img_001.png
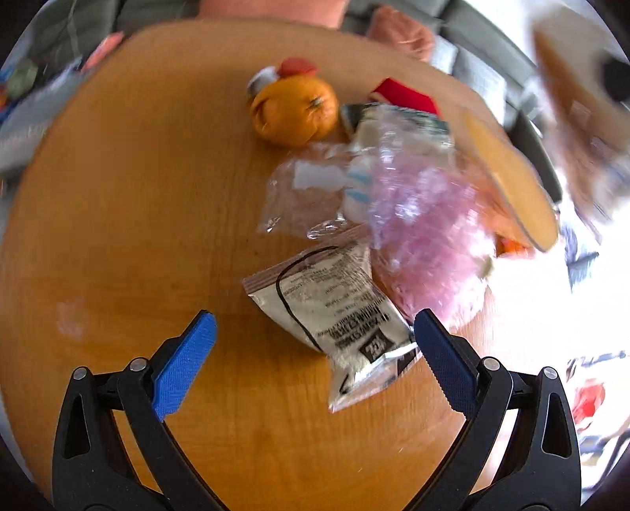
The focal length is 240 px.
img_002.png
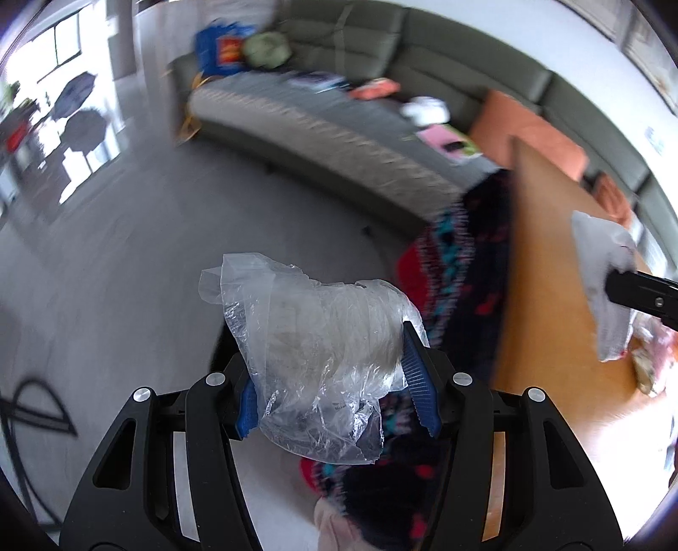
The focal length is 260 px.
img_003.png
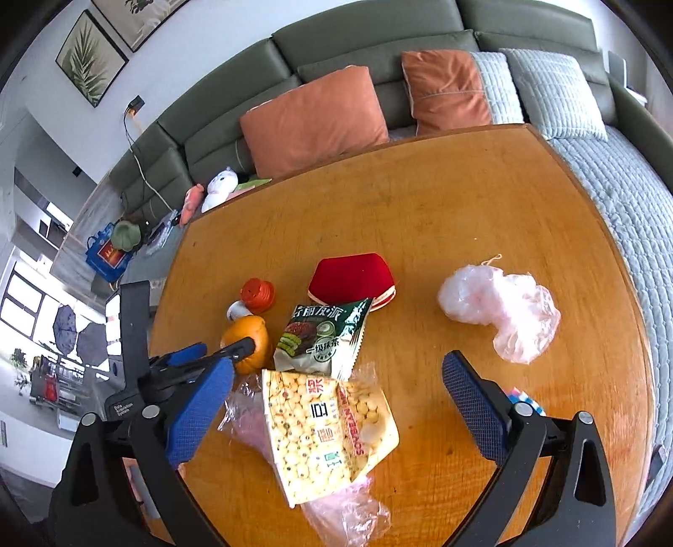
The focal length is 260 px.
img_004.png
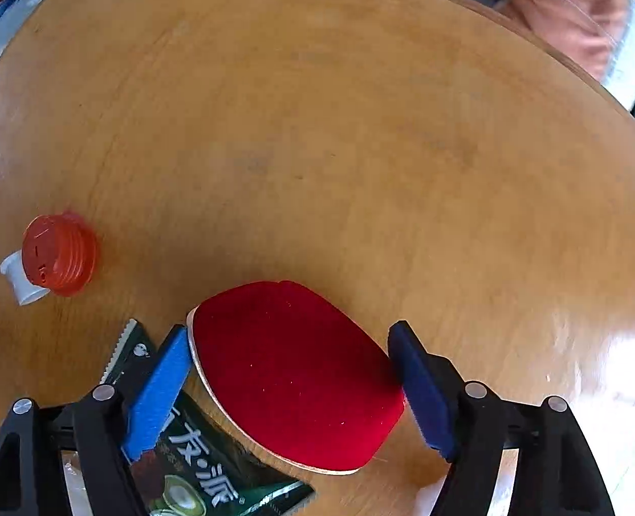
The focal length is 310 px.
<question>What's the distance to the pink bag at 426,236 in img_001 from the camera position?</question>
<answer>0.12m</answer>
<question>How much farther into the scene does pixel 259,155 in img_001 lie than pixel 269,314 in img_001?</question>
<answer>0.05m</answer>
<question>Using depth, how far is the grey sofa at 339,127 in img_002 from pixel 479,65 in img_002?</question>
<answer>0.84m</answer>
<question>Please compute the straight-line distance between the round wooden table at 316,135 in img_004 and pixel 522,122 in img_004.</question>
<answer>0.11m</answer>
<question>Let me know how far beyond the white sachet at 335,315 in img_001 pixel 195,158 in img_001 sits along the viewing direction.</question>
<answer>0.03m</answer>
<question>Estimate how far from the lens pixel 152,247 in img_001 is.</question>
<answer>0.13m</answer>
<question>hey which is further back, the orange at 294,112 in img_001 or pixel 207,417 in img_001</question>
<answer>the orange at 294,112 in img_001</answer>
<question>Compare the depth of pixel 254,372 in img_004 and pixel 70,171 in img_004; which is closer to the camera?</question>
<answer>pixel 254,372 in img_004</answer>
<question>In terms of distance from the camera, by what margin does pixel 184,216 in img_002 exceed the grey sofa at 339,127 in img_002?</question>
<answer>0.23m</answer>
